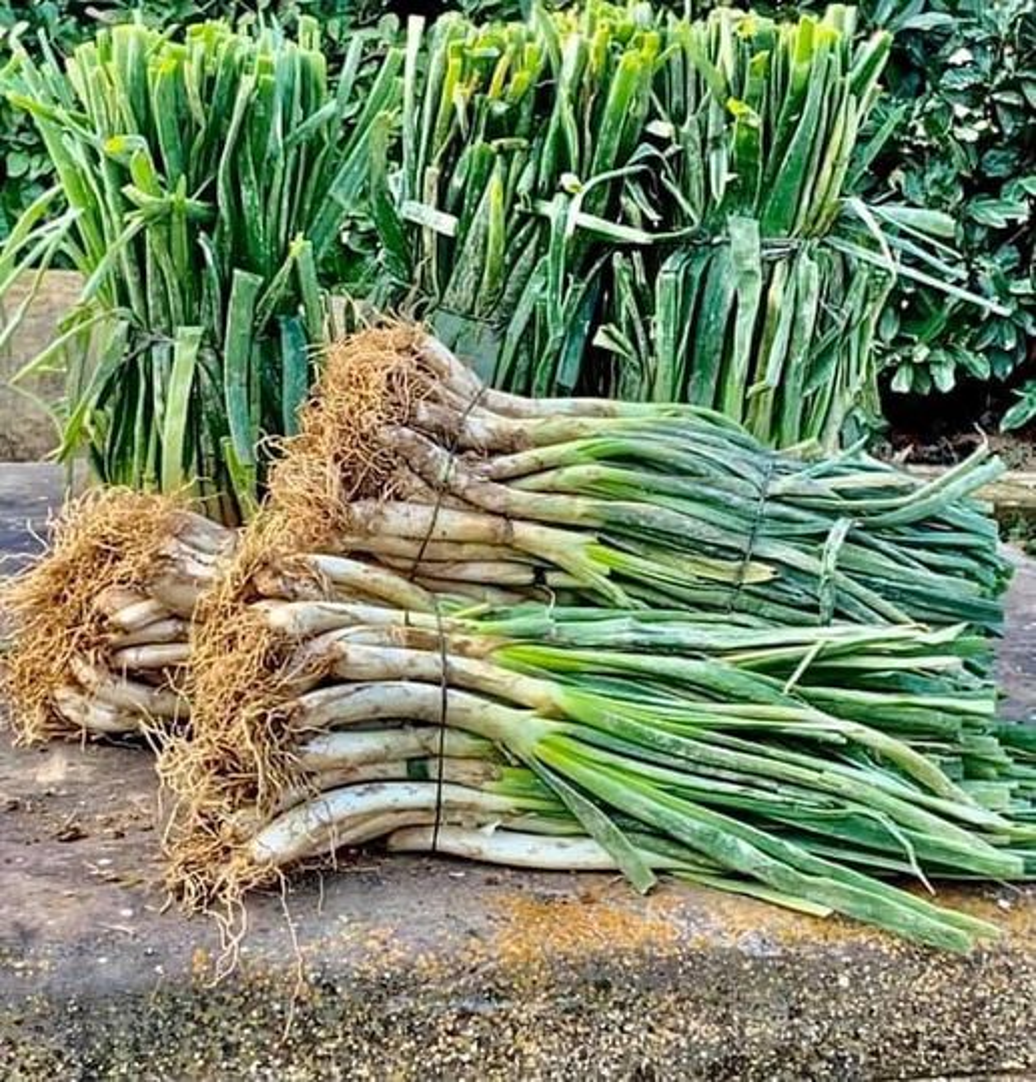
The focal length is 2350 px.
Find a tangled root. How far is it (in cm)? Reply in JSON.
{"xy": [231, 734], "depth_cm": 136.6}
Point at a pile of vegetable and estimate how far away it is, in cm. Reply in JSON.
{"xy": [620, 501], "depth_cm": 149.7}
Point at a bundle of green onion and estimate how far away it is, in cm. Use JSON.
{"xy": [600, 652], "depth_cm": 145.2}
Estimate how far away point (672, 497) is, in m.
1.505
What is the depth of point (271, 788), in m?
1.378
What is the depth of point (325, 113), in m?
1.613
